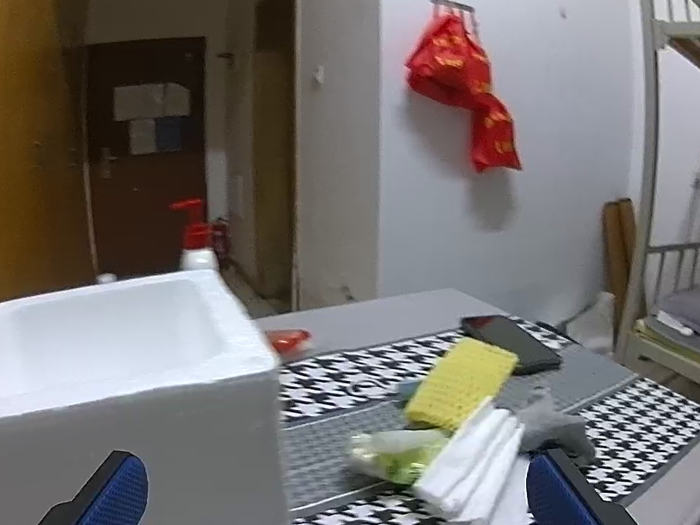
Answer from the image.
Input: Relative to the yellow sponge, is steering to the right a move away from or toward it?
Output: toward
Input: Stitching this image onto the right end of a panorama, would the yellow sponge sit nearer the stitch line than the far edge?
Output: no
Input: If one arm comes in from the left edge of the photo and another from the right, which arm is nearer to the white foam box located at (43,431), right or left?
Output: left
Input: If a waterline drawn on the image rose steadily from its bottom edge, which of the green packet located at (396,454) or the yellow sponge would it reach last?
Output: the yellow sponge
Input: Which side edge, right or left, could the white foam box located at (43,431) reach with the shorter sideways trip?
Output: left
